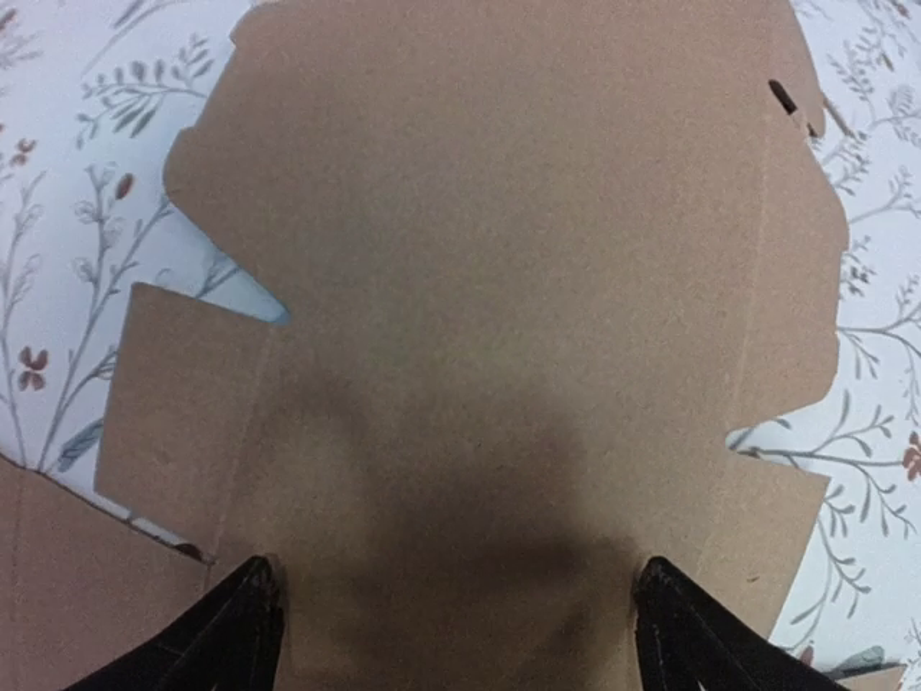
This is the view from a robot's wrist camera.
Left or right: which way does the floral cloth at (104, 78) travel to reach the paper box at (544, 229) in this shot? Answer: Right.
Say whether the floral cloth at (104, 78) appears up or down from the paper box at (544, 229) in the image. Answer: Up.
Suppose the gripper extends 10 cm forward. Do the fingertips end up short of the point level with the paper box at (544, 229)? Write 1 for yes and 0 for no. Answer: 0
